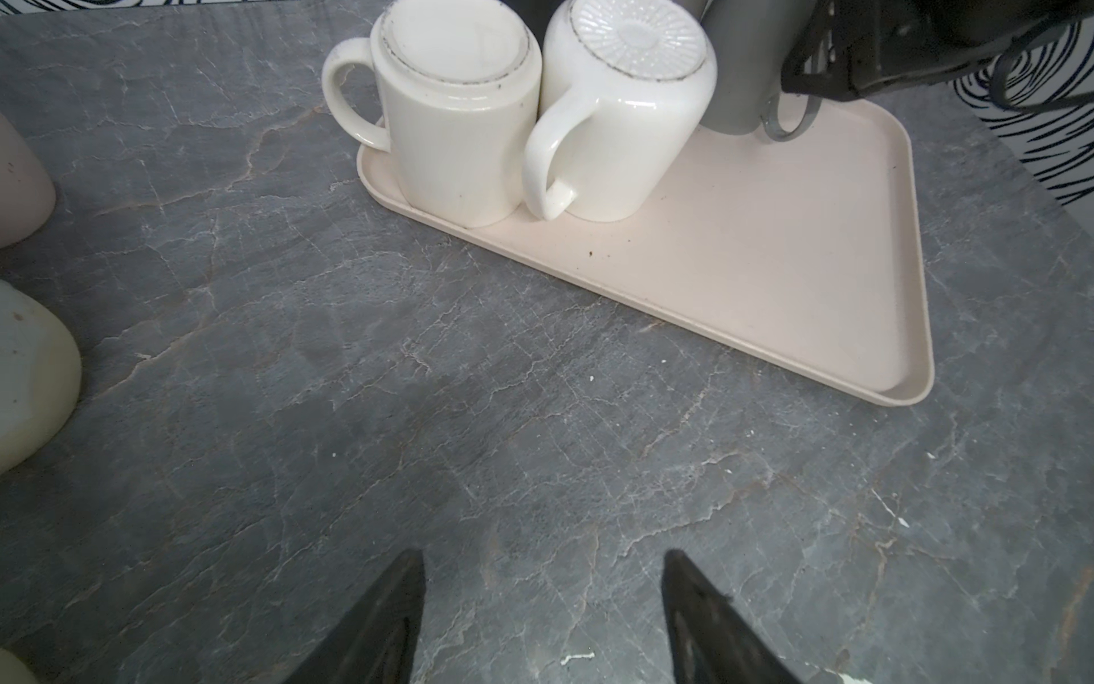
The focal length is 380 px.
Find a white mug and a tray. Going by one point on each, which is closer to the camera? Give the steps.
White mug: pixel (453, 60), depth ≈ 17.6 cm
Tray: pixel (769, 250), depth ≈ 27.0 cm
Compare the depths: 17.6 < 27.0
Answer: white mug
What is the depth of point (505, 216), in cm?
24.6
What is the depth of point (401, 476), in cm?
18.7
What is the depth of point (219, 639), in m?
0.155
